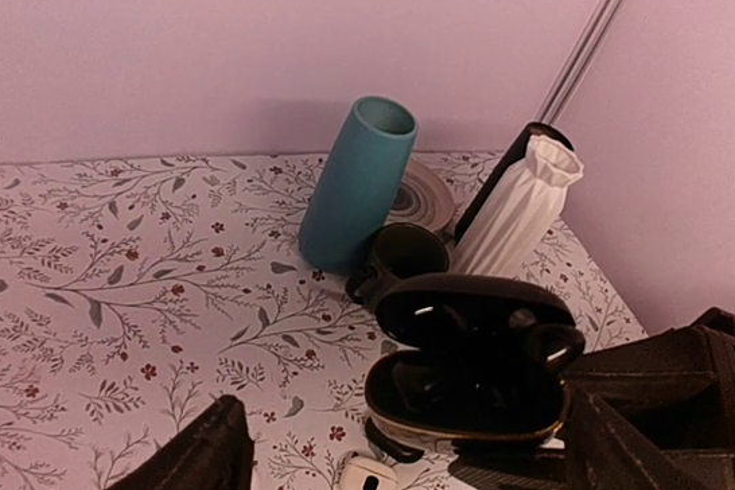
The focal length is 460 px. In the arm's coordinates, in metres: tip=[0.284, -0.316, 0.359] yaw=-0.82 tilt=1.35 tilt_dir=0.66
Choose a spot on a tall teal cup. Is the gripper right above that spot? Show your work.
Tall teal cup: at (365, 166)
Spot straight below the gripper: (393, 437)
Offset right in the picture ≈ 0.023 m (measured parallel to the ground, though from here the point appears left of the landing spot)
Offset up in the picture ≈ 0.328 m
Picture right, in the arm's axes = (cos(yaw), sin(yaw)) = (cos(-0.82), sin(-0.82)) = (0.682, -0.731)
Picture up, in the arm's axes = (-sin(yaw), cos(yaw)) = (0.731, 0.682)
Move = offset right · picture right + offset up · picture up = 0.023 · (0.682, -0.731) + 0.328 · (0.731, 0.682) = (0.255, 0.207) m
Target = tip + move = (0.284, -0.316) + (0.255, 0.207) = (0.539, -0.109) m
Length of the move = √(0.255² + 0.207²) = 0.328 m
Lined up (within 0.02 m)? 0.328 ≥ 0.02, so no
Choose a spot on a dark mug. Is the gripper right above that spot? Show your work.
Dark mug: at (404, 251)
Spot straight below the gripper: (393, 437)
Offset right in the picture ≈ 0.106 m
Offset up in the picture ≈ 0.335 m
Picture right, in the arm's axes = (cos(yaw), sin(yaw)) = (cos(-0.82), sin(-0.82)) = (0.682, -0.731)
Picture up, in the arm's axes = (-sin(yaw), cos(yaw)) = (0.731, 0.682)
Move = offset right · picture right + offset up · picture up = 0.106 · (0.682, -0.731) + 0.335 · (0.731, 0.682) = (0.317, 0.151) m
Target = tip + move = (0.284, -0.316) + (0.317, 0.151) = (0.601, -0.165) m
Length of the move = √(0.317² + 0.151²) = 0.351 m
Lined up (within 0.02 m)? 0.351 ≥ 0.02, so no
